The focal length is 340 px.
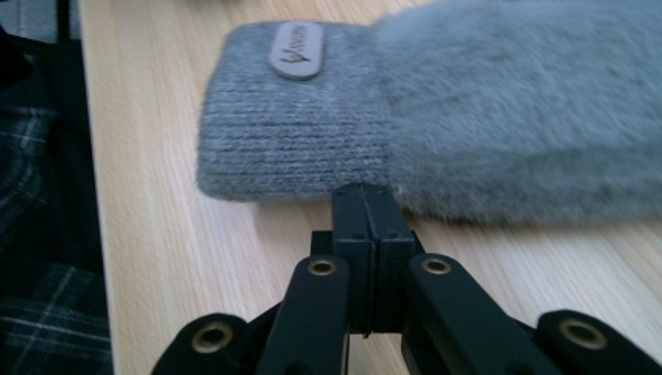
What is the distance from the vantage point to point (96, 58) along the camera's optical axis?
0.619 feet

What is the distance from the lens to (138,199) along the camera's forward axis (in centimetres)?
14.5

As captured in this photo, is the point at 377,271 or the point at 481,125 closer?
the point at 377,271

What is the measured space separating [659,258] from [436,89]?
95 millimetres

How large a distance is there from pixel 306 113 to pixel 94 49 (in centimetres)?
16.1

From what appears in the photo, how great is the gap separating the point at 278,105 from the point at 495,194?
78 mm

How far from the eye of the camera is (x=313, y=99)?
4.44 inches

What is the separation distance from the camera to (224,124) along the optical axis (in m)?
0.109

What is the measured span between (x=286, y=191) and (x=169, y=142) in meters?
0.073

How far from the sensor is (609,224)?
0.396 ft

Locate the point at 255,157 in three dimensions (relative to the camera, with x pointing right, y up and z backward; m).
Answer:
(-0.025, 0.010, -0.111)

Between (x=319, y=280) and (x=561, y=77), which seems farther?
(x=561, y=77)

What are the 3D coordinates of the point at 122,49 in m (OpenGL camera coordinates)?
(-0.116, 0.077, -0.188)

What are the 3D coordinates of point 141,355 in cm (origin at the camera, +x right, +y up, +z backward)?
(-6.6, -5.9, -11.7)

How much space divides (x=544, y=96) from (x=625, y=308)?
75 millimetres

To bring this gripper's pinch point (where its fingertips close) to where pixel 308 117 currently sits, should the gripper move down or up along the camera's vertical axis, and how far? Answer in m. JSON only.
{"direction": "up", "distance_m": 0.029}

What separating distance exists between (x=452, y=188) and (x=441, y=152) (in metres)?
0.013

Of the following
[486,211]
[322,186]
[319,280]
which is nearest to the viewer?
[319,280]

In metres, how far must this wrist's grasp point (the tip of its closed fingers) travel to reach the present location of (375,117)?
0.030

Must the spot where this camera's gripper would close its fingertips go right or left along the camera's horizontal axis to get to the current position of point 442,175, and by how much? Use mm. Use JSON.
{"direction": "right", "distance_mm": 28}

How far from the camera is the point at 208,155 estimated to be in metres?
0.110

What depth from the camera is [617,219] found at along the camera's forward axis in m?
0.118

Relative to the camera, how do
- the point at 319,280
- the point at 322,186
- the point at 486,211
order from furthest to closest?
1. the point at 486,211
2. the point at 322,186
3. the point at 319,280

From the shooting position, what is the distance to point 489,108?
0.354 feet

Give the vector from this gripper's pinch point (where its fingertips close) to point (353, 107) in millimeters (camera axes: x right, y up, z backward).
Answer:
(-1, 33, -1)

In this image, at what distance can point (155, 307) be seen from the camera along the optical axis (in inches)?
4.87
